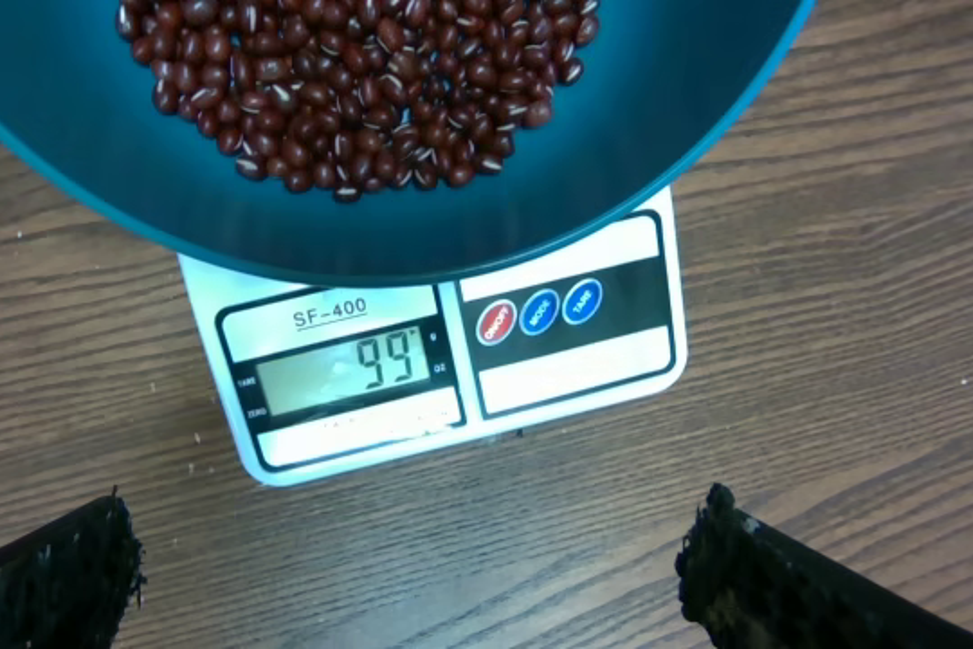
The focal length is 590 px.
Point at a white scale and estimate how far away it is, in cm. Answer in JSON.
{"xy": [372, 375], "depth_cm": 18.7}
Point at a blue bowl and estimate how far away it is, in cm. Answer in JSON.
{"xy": [31, 60], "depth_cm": 11.1}
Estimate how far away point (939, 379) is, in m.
0.22
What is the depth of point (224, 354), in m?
0.18
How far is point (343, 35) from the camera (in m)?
0.14
